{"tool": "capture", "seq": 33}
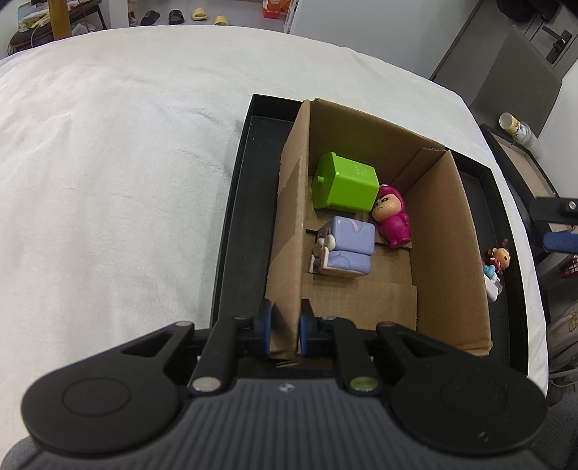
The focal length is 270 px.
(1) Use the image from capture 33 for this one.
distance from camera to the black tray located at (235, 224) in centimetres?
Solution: 25.1
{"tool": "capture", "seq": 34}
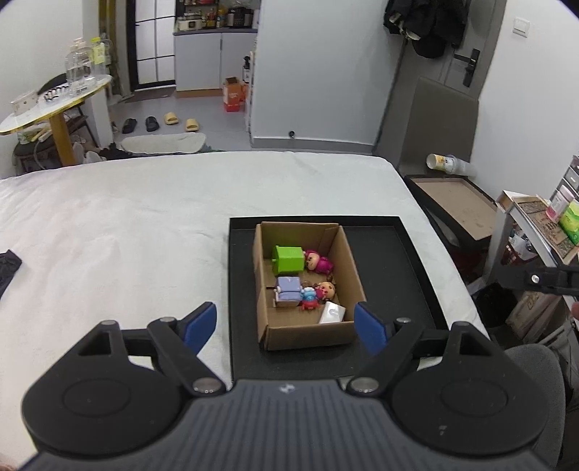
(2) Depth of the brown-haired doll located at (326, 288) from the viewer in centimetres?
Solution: 48.1
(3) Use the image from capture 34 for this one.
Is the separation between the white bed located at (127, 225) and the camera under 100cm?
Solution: yep
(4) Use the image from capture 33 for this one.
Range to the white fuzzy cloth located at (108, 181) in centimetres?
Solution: 24.2
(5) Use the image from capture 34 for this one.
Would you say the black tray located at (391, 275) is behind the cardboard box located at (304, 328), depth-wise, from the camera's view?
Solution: yep
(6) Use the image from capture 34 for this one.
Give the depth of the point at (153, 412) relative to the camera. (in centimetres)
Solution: 4.6
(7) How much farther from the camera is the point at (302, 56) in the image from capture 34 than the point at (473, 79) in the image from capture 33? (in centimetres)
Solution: 44.6
